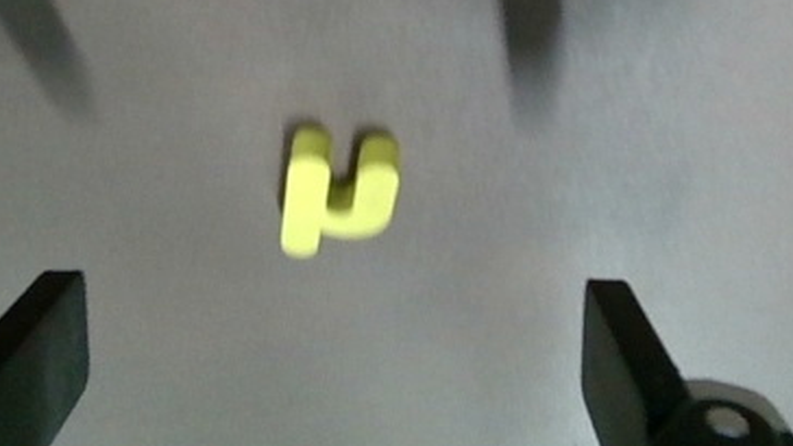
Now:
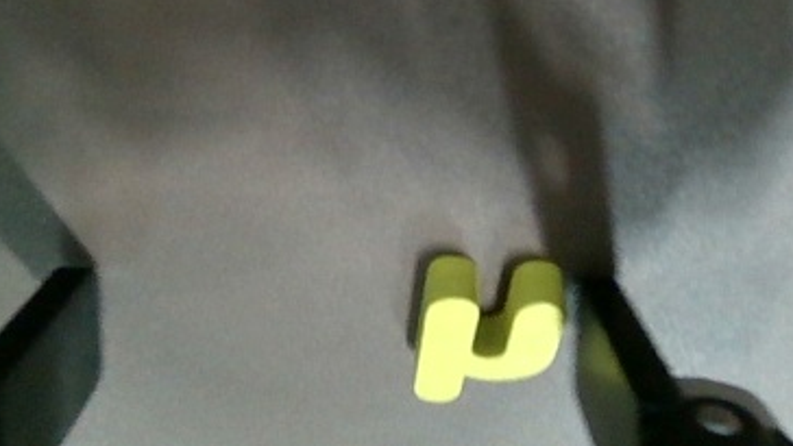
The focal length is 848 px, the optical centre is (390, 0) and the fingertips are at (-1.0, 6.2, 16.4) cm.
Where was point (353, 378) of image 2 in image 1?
[229, 227]
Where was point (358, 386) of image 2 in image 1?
[233, 236]
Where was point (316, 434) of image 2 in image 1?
[199, 283]
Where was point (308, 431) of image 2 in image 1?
[192, 280]
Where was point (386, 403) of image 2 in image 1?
[256, 254]
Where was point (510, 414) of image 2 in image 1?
[359, 271]
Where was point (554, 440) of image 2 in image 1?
[397, 299]
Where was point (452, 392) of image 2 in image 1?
[311, 248]
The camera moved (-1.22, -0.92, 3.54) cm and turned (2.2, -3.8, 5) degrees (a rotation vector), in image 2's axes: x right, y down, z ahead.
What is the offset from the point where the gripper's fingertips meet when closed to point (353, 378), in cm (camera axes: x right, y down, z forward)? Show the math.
Match in image 1: (229, 227)
Lens distortion: small
With the camera's turn undone = (229, 227) rotated by (-2.2, 3.8, -5) degrees = (307, 271)
Shift in y = 271 - 378 = -107 px
Pixels from centre = 271 - 0 = 271 px
Depth = (focal length * move down - pixels from centre * move ahead) / shift = (848 * (-0.92) - 271 * 3.54) / (-107) = (-780.16 - 959.34) / (-107) = -1739.5 / (-107) = 16.3 cm
Right of the camera = (x - centre x) * depth / focal length = (353 - 390) * 16.3 / 848 = -0.7 cm
Down from the camera = (y - centre y) * depth / focal length = (378 - 0) * 16.3 / 848 = 7.3 cm
From the fingertips = (right, down, depth) - fingertips = (-0.7, 7.3, 16.3) - (-1.0, 6.2, 16.4) = (0.3, 1.1, -0.1) cm
Between the fingers? maybe
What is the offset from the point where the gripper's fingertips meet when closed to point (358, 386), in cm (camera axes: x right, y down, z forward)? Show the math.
Match in image 1: (233, 236)
Lens distortion: small
With the camera's turn undone = (233, 236) rotated by (-2.2, 3.8, -5) degrees = (312, 280)
Shift in y = 280 - 386 = -106 px
Pixels from centre = 280 - 0 = 280 px
Depth = (focal length * move down - pixels from centre * move ahead) / shift = (848 * (-0.92) - 280 * 3.54) / (-106) = (-780.16 - 991.2) / (-106) = -1771.36 / (-106) = 16.7 cm
Right of the camera = (x - centre x) * depth / focal length = (358 - 390) * 16.7 / 848 = -0.6 cm
Down from the camera = (y - centre y) * depth / focal length = (386 - 0) * 16.7 / 848 = 7.6 cm
From the fingertips = (right, down, depth) - fingertips = (-0.6, 7.6, 16.7) - (-1.0, 6.2, 16.4) = (0.4, 1.4, 0.3) cm
Between the fingers? maybe
